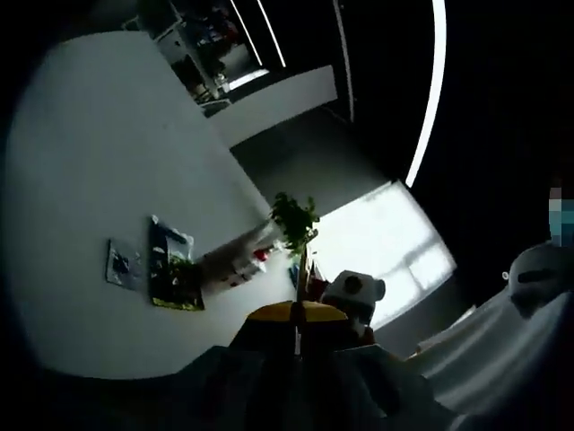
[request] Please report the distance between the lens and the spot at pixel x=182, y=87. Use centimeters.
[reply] Maybe 72.8 cm.
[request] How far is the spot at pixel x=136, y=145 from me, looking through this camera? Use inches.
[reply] Roughly 11.1 in from the viewpoint.
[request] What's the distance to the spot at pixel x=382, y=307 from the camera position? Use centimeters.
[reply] Looks like 205.2 cm.
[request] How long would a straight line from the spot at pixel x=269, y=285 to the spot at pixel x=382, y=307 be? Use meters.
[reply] They're about 2.071 m apart.
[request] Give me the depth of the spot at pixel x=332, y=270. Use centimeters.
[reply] 246.9 cm from the camera.
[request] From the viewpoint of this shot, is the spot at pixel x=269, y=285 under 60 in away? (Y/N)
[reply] Y.
